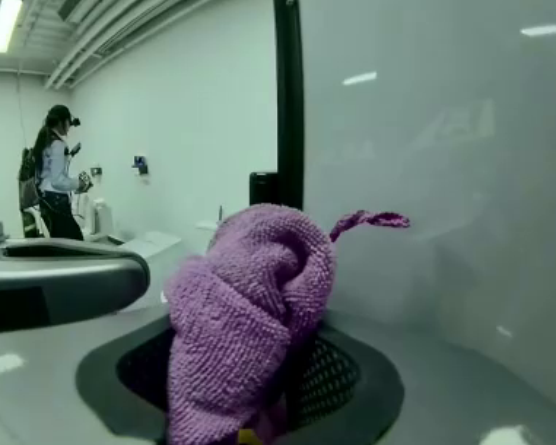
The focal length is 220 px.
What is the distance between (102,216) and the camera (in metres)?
1.851

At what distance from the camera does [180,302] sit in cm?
6.3

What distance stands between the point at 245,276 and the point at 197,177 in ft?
6.252

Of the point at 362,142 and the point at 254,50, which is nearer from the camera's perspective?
the point at 362,142

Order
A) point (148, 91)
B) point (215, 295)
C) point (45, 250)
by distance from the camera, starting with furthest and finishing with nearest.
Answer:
1. point (148, 91)
2. point (45, 250)
3. point (215, 295)

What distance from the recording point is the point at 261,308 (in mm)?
67

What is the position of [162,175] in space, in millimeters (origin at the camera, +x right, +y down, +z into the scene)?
(-1136, -449, 1956)

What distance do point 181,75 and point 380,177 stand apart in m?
2.125

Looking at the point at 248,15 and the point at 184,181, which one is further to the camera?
the point at 184,181

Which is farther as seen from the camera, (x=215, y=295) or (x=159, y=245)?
(x=159, y=245)

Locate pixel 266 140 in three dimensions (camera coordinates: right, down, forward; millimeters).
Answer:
(-73, -574, 1484)

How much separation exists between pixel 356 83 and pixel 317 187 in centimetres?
6.3

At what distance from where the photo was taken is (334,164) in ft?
0.409

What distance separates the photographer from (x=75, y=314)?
7.3cm

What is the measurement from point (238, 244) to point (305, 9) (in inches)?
5.80

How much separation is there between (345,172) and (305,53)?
0.254ft

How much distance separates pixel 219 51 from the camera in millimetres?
1391

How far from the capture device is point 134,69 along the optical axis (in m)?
1.736

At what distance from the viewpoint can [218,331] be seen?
0.198 feet

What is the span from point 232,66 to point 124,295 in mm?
1806

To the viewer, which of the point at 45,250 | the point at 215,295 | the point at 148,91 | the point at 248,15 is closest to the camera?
the point at 215,295

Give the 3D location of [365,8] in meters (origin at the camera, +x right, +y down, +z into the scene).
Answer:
(0.054, -0.115, 0.087)

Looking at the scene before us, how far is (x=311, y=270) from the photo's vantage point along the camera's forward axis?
7.4 cm
